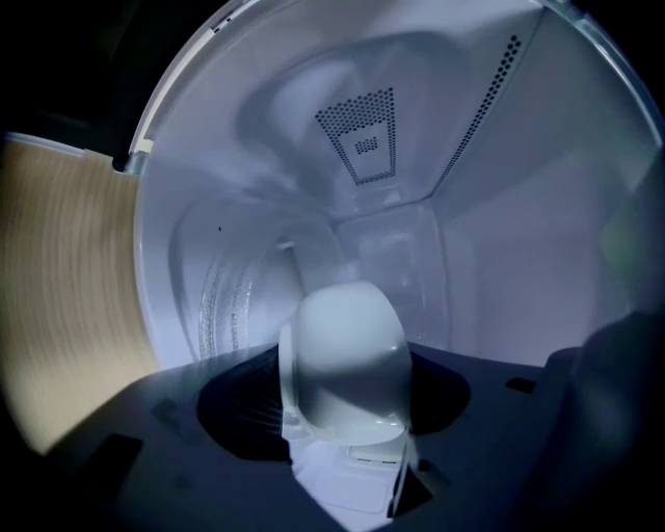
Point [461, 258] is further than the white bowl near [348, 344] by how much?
Approx. 0.111 m
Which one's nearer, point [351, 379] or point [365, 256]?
Point [351, 379]
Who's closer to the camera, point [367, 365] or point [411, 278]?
Point [367, 365]
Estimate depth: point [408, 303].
Approx. 0.254 m
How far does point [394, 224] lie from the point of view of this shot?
Approx. 0.255 m
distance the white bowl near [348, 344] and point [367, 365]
Approx. 0.014 m
